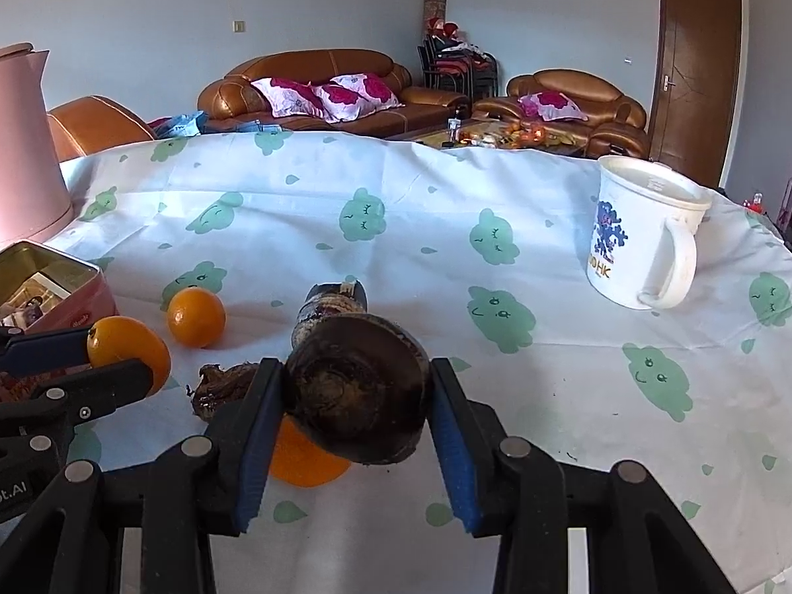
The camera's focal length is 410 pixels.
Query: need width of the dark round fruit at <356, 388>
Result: 1.6 in.
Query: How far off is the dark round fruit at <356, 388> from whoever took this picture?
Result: 4.0 in.
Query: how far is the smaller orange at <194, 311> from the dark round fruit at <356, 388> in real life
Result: 5.8 in.
